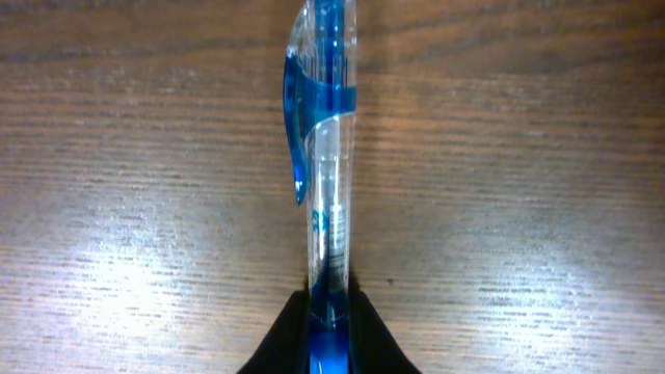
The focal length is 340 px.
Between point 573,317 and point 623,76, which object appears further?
point 573,317

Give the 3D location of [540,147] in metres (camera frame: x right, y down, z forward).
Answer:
(0.051, -0.010, 0.082)

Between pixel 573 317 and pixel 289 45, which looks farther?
pixel 573 317

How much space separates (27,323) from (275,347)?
105 mm

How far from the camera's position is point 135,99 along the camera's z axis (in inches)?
3.35

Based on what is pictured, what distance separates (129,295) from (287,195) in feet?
0.205

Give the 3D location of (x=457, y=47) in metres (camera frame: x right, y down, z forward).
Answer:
(0.028, -0.032, 0.076)

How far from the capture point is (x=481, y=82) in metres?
0.078

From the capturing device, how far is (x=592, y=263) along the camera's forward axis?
3.60 inches

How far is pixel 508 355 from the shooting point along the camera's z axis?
0.104m

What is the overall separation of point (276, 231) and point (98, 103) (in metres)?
0.057

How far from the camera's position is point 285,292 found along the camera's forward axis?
10.1 centimetres

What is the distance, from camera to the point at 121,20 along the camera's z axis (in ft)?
0.259

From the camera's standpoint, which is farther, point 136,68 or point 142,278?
point 142,278

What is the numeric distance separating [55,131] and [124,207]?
26mm

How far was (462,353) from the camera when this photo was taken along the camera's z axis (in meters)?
0.105

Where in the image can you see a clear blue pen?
[331, 156]

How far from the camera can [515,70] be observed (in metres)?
0.077
